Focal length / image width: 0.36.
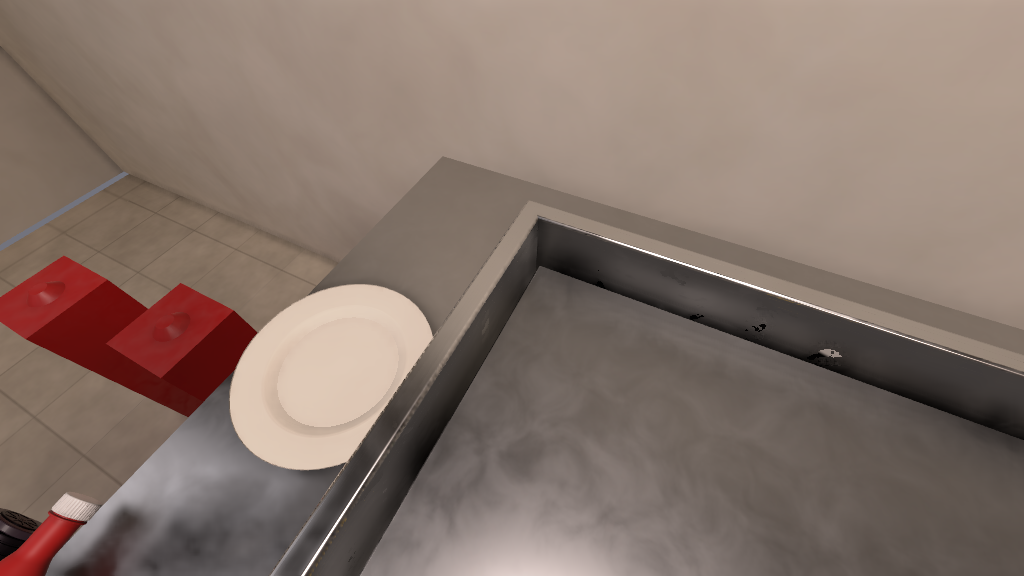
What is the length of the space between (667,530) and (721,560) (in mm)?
51

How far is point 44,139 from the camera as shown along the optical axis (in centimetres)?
194.7

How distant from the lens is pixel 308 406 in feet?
1.622

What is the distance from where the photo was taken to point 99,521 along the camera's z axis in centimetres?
42.7

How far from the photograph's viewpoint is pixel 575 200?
72.2cm

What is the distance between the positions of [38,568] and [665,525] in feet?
1.981

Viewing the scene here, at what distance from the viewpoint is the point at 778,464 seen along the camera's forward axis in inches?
16.42

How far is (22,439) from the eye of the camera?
1370 millimetres

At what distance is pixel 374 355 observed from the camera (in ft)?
1.756

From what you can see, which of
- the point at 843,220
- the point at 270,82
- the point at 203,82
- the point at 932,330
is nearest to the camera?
the point at 932,330

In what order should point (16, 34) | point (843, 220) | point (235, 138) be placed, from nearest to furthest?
point (843, 220) → point (235, 138) → point (16, 34)

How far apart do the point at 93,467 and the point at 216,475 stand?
1.416 m

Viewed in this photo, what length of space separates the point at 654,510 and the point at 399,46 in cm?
92.0

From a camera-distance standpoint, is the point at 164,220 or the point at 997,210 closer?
the point at 997,210

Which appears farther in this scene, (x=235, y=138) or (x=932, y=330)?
(x=235, y=138)

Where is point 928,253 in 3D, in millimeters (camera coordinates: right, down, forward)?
(693, -57, 652)

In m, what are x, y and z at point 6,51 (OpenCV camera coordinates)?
(-2.257, -1.056, 1.749)

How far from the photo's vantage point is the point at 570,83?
0.711 meters

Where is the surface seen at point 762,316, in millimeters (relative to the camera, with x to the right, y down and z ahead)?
(305, 35, 477)

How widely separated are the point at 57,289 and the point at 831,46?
5.148 feet

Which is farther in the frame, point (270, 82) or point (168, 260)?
point (168, 260)

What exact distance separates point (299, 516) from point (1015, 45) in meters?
0.963

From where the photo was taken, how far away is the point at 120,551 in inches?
16.16
